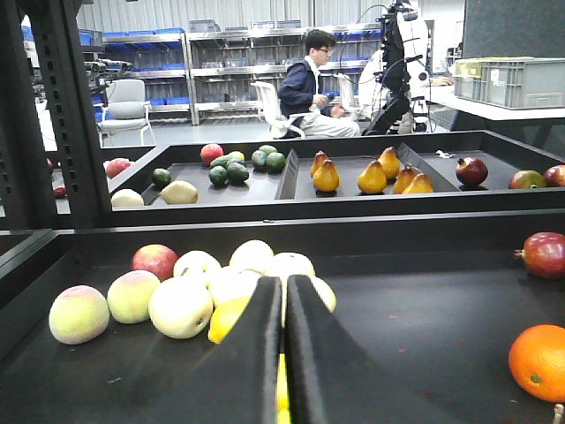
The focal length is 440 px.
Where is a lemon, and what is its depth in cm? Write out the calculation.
Position in the image: (228, 313)
Edge pixels: (210, 339), (237, 298)
Span in pixels = sqrt((237 - 210)**2 + (339 - 298)**2) = 49 px
Physical span ~ 6.2 cm
Depth = focal length * physical span / span in pixels = 440 * 6.2 / 49 = 55.7 cm
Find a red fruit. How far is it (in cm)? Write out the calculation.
Position in the image: (542, 253)
Edge pixels: (539, 232), (539, 276)
Span in pixels = 276 - 232 = 44 px
Physical span ~ 7.1 cm
Depth = focal length * physical span / span in pixels = 440 * 7.1 / 44 = 71.0 cm
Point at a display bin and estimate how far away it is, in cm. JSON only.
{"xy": [281, 190], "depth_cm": 110.4}
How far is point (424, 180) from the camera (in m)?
1.01
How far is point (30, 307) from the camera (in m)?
0.69
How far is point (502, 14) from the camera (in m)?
2.83
